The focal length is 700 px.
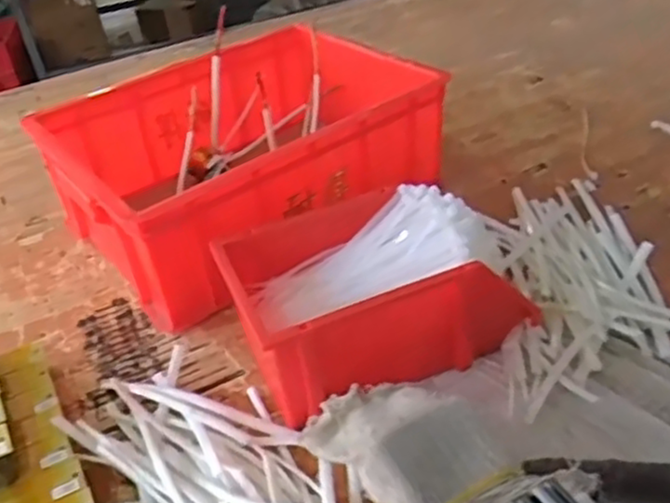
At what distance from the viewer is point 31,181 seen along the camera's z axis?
1.018 meters

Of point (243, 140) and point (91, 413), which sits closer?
point (91, 413)

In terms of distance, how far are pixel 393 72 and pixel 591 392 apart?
0.492 m

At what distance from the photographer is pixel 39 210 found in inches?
36.93

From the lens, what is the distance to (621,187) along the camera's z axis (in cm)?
88.4

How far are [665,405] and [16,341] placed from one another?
61.7 centimetres

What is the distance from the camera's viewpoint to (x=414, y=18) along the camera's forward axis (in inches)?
61.08

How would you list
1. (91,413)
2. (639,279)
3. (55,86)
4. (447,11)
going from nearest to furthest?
(91,413) < (639,279) < (55,86) < (447,11)

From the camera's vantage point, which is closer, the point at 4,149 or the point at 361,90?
the point at 361,90

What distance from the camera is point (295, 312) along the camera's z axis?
62.6 cm

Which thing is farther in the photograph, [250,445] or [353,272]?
[353,272]

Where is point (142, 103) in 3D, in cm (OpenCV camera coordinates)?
(-24.7, -19.0, 90.1)

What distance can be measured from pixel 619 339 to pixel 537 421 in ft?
0.424

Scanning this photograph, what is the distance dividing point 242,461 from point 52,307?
335 millimetres

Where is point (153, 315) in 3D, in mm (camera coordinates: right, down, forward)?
(-189, 66, 730)

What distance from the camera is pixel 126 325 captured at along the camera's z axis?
729 mm

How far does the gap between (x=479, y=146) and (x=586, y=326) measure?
1.422 feet

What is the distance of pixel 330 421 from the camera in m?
0.492

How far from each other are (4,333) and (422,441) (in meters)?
0.496

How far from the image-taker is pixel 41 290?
2.600ft

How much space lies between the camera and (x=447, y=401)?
451 millimetres

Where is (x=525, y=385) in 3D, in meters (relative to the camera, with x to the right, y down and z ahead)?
(0.162, 0.114, 0.597)

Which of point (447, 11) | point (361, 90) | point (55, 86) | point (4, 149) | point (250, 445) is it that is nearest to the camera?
point (250, 445)
